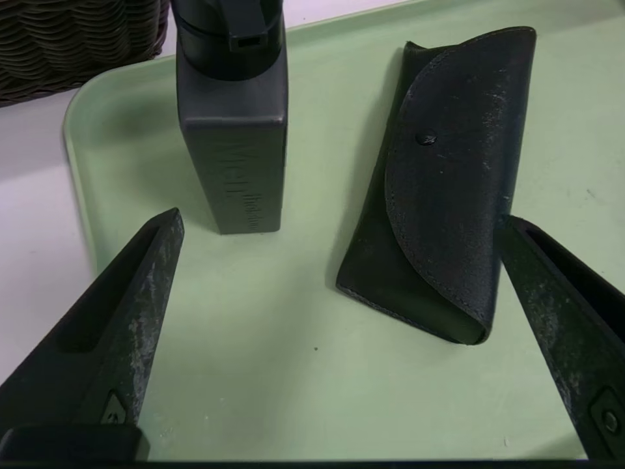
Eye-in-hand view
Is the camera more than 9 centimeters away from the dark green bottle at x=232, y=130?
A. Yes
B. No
A.
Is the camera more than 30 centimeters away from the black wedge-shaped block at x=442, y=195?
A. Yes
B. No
B.
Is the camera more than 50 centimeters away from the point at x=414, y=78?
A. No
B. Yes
A.
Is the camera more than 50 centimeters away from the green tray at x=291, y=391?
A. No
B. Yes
A.
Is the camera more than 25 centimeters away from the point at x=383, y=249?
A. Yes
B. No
B.
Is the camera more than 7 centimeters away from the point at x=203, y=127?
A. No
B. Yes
B.
